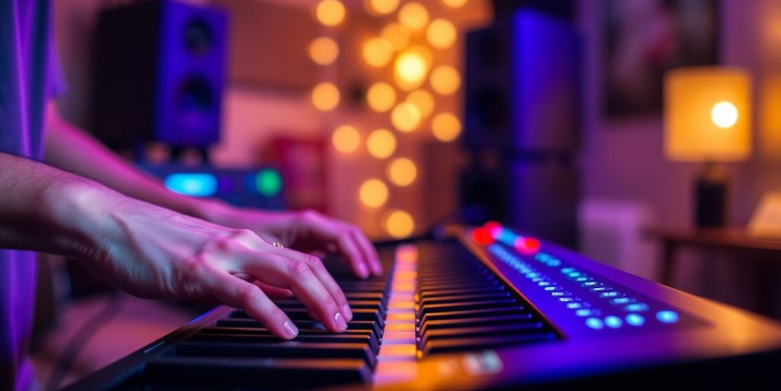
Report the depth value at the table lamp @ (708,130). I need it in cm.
171.2 cm.
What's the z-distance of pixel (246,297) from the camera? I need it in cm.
59.1 cm.
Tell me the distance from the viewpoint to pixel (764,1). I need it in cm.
191.1 cm.
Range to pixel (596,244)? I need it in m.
2.327 m.
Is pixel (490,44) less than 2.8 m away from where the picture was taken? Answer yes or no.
Yes.
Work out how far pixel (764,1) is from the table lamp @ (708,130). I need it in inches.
19.1 in.
